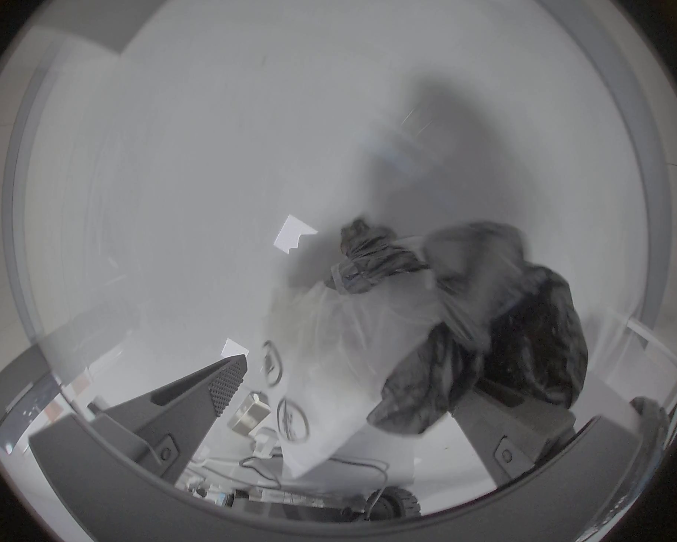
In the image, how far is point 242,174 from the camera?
118 mm

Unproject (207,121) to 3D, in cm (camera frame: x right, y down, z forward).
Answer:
(-10.1, -11.5, 10.4)

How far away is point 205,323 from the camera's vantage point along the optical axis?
151mm

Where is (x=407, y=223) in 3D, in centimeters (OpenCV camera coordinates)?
(4.9, -3.3, 12.9)

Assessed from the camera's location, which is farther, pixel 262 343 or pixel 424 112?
pixel 262 343

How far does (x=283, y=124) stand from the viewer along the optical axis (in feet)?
0.357

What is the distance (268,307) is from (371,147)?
0.141 meters

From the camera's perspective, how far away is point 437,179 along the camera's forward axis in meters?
0.119

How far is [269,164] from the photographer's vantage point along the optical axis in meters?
0.117

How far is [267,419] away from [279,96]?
31.4 cm

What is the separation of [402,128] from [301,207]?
0.091 meters

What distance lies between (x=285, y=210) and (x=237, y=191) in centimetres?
4.0

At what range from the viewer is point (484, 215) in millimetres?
124

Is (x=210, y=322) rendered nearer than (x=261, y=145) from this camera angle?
No

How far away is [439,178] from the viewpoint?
0.119 m

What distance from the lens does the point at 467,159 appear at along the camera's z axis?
0.372ft

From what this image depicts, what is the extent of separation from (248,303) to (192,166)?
4.71 inches

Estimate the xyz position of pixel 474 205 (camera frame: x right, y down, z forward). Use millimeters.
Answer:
(103, -49, 123)

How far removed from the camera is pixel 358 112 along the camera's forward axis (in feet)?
0.352

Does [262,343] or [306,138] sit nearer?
[306,138]

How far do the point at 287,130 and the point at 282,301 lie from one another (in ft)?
0.413
